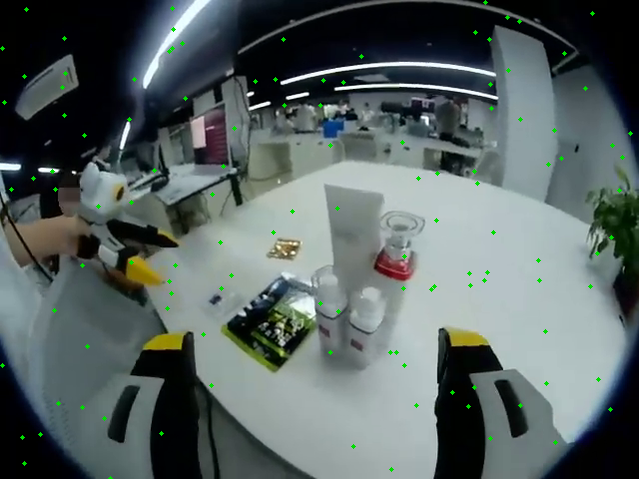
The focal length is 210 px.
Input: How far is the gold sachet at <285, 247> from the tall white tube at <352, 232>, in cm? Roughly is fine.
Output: 28
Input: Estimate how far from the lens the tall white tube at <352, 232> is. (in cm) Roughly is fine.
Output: 20
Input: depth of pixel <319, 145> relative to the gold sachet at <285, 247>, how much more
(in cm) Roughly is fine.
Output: 211
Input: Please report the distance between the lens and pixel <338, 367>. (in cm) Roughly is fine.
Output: 22
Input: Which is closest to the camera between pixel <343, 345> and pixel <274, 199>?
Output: pixel <343, 345>
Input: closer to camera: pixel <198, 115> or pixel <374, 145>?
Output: pixel <198, 115>
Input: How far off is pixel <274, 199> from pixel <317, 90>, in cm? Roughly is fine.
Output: 488
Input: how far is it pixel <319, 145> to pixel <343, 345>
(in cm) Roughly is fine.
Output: 272
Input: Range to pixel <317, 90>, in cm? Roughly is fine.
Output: 417
